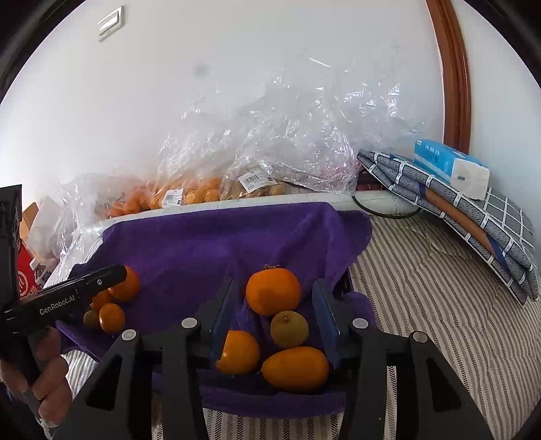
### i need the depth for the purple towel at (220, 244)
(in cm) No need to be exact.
25 centimetres

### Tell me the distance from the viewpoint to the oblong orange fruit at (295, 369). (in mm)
103 millimetres

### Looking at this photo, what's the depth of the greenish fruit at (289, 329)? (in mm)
124 millimetres

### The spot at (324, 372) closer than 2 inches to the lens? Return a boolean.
False

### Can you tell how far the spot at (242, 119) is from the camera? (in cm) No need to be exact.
34 centimetres

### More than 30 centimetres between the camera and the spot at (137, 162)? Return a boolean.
True

